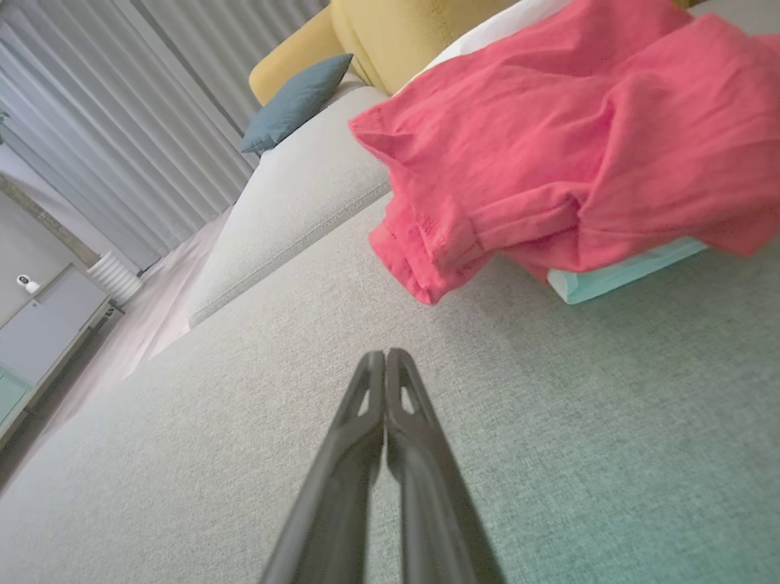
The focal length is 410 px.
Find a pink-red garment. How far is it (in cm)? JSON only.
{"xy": [610, 137], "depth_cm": 13.7}
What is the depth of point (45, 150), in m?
3.376
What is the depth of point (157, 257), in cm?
402.4
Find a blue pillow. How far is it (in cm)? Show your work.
Location: (298, 102)
Opposite edges: (248, 151), (345, 54)
Size in the image = sqrt((345 - 248)^2 + (151 - 54)^2) = 137 px
True size: about 57.0 cm
Depth = focal length * true size / size in the image = 410 * 57.0 / 137 = 170.6 cm
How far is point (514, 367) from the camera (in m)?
0.180
